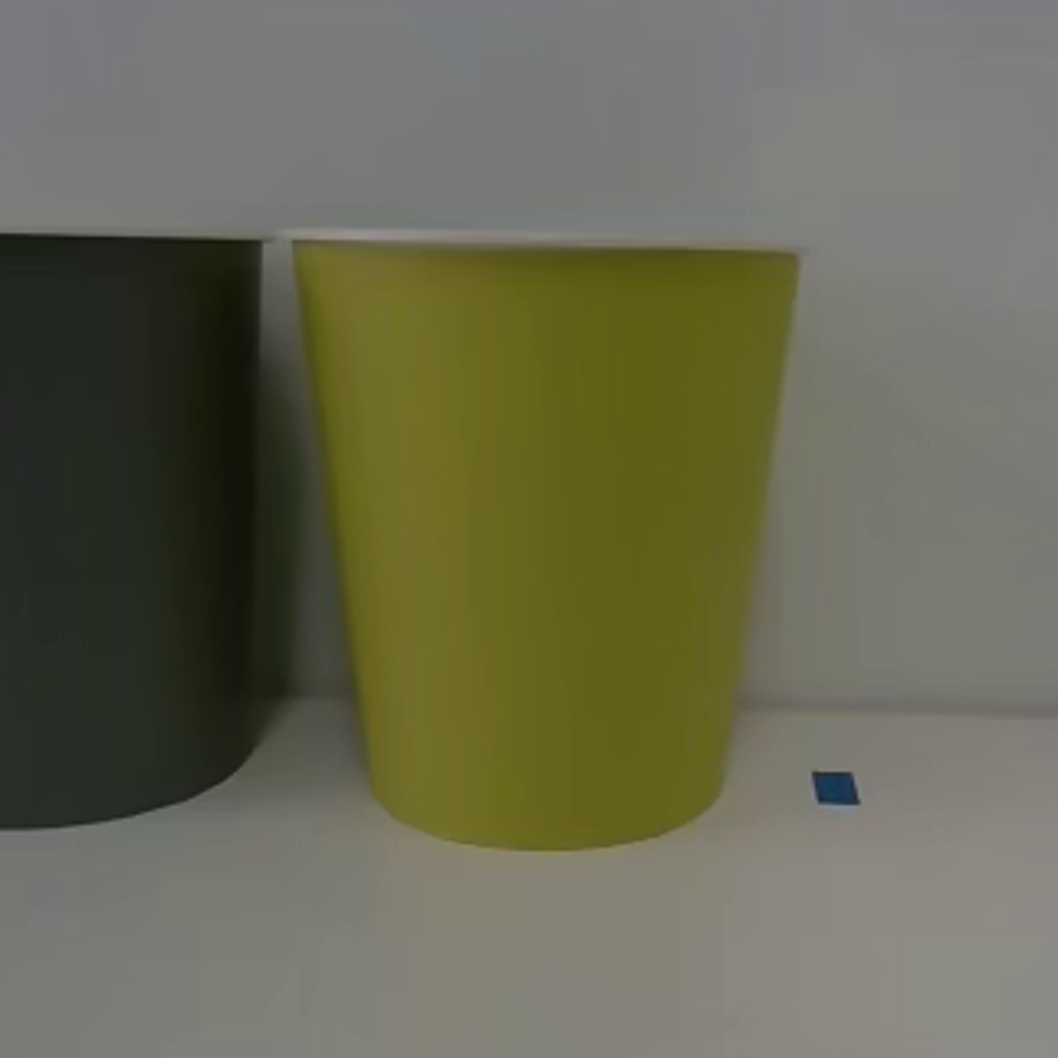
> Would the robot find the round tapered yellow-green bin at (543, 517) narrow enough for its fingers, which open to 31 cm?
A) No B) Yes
B
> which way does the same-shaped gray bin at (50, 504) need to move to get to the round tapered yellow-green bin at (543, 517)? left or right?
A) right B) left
A
